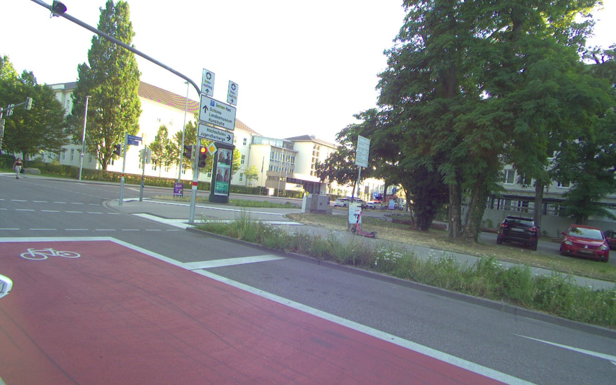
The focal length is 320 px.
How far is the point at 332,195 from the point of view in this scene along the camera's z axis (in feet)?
250

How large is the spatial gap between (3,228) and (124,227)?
2871 millimetres

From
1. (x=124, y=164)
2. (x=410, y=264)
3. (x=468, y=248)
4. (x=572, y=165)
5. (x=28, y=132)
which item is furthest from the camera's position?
(x=124, y=164)

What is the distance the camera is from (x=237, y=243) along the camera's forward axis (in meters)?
9.64

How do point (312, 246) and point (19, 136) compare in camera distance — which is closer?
point (312, 246)

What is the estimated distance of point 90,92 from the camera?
36532 mm

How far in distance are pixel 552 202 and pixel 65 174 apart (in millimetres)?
54387

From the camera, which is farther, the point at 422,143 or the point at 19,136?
the point at 19,136

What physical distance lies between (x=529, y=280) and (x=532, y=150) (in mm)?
8981

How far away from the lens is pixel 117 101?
3691 cm

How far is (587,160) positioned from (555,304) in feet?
95.5

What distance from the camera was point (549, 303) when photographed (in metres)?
5.89

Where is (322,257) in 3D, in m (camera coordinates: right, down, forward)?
(0.35, 1.41, 8.23)

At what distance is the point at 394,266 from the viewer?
7599 mm

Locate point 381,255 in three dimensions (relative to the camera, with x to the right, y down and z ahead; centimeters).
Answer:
(182, 133, 801)

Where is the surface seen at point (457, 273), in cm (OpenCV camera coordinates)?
(322, 151, 688)

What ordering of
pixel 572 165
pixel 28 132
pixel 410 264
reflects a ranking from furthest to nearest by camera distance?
pixel 28 132, pixel 572 165, pixel 410 264

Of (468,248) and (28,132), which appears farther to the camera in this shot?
(28,132)

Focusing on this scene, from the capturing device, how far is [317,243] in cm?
889

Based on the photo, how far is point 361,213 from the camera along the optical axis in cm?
1289

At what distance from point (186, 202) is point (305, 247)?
16766 mm

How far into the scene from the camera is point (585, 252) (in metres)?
14.9

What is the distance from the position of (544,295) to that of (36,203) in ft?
55.5
